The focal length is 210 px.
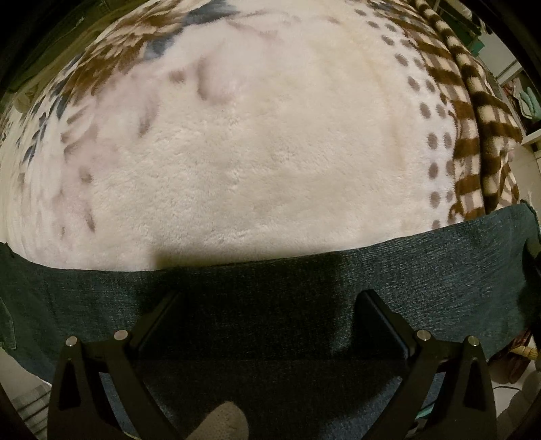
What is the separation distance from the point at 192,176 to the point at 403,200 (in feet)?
0.414

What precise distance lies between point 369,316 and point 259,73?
147 millimetres

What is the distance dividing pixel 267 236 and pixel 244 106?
0.234 ft

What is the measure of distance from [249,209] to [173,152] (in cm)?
5.3

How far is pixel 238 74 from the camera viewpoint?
9.5 centimetres

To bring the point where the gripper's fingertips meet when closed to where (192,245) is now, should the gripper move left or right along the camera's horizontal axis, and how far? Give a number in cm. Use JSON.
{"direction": "left", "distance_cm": 4.5}

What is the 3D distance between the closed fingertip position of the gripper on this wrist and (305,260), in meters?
0.032

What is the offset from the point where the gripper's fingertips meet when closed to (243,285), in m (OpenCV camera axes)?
(-0.016, -0.003, -0.023)

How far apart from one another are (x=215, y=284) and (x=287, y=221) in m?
0.052

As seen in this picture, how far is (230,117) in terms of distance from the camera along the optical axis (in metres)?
0.096

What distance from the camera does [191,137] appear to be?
9.7 cm

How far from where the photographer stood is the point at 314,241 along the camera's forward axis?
0.111 m

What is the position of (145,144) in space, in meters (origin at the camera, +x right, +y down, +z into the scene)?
(-0.074, -0.047, 0.095)

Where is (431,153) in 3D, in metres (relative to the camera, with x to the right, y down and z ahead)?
(0.113, -0.052, 0.107)

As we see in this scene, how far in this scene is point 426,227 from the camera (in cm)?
11.3

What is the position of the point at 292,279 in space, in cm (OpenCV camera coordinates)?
(1.1, 2.9, 10.9)

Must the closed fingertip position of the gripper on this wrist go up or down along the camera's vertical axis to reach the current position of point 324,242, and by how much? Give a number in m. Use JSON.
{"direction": "up", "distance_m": 0.026}

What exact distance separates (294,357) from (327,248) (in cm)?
6.9

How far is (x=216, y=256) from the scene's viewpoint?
10.9cm

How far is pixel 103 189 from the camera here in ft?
0.319

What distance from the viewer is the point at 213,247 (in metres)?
0.109

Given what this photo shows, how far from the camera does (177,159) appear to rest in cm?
9.8
